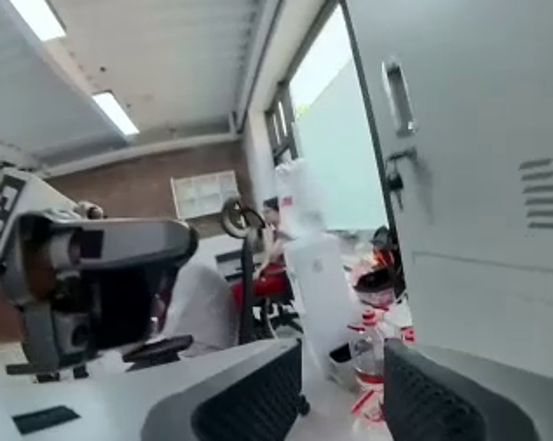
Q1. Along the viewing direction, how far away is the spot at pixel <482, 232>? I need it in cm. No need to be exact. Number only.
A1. 21

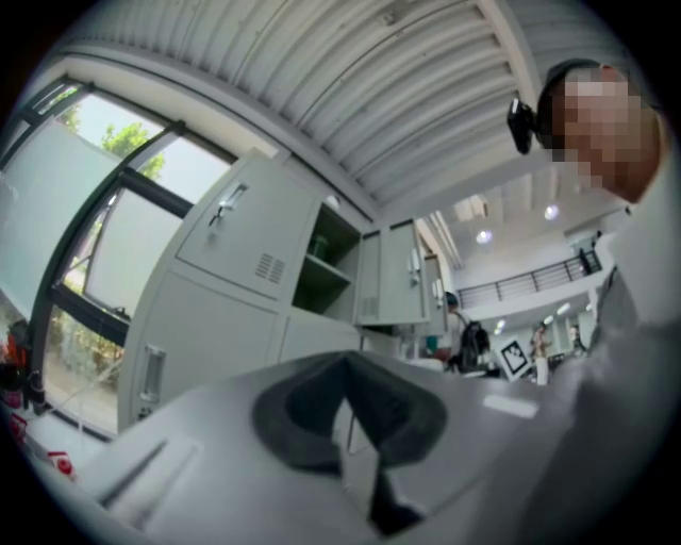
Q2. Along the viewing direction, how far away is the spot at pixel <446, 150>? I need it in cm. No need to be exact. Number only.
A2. 111

